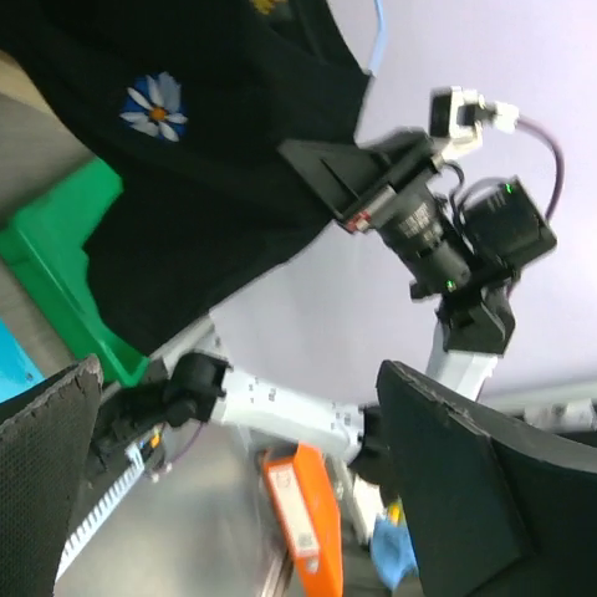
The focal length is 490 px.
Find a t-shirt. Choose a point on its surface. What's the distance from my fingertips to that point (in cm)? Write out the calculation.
Where the fingertips would meet: pixel (243, 361), depth ≈ 14.9 cm
T-shirt: pixel (183, 92), depth ≈ 42.2 cm
Forward = object depth − fingertip depth = 42.2 − 14.9 = 27.3 cm
Right of the fingertips ≈ -5.9 cm
Down from the fingertips ≈ -19.9 cm
Total distance = √(forward² + right² + down²) = √(27.3² + (-5.9)² + (-19.9)²) = 34.3 cm
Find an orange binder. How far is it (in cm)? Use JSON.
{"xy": [296, 478], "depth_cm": 93.5}
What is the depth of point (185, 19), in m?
0.38
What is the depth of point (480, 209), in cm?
41.6
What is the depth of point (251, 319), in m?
0.95
